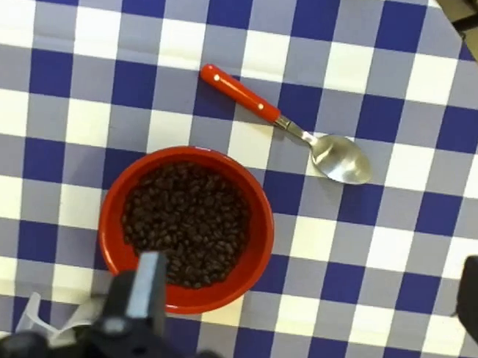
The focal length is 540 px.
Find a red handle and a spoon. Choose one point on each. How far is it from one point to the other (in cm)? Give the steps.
Red handle: pixel (213, 75), depth ≈ 51.0 cm
Spoon: pixel (341, 159), depth ≈ 52.8 cm
Gap in the image plane ≈ 14.8 cm
Depth gap = 52.8 - 51.0 = 1.8 cm
Total distance = √(gap in the image plane² + depth gap²) = √(14.8² + 1.8²) = 14.9 cm
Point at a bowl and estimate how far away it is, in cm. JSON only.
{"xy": [187, 301], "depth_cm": 52.3}
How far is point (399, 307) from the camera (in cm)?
57.1
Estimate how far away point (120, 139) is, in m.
0.54
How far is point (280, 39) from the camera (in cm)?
51.2
